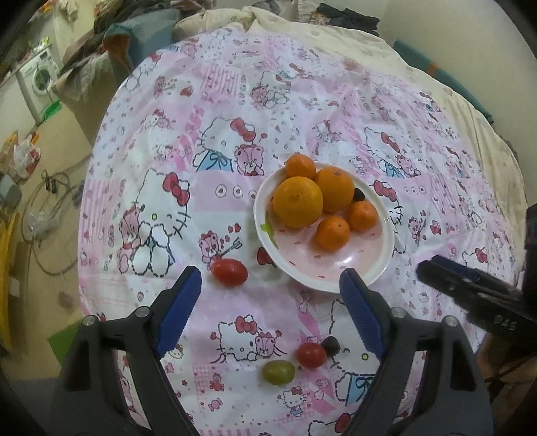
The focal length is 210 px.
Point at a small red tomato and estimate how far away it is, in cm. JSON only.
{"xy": [230, 271], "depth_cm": 20.5}
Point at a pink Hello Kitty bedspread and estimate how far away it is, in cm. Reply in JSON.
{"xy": [215, 111], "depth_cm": 34.6}
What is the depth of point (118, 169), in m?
0.256
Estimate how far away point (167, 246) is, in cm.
20.7
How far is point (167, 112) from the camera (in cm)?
30.4
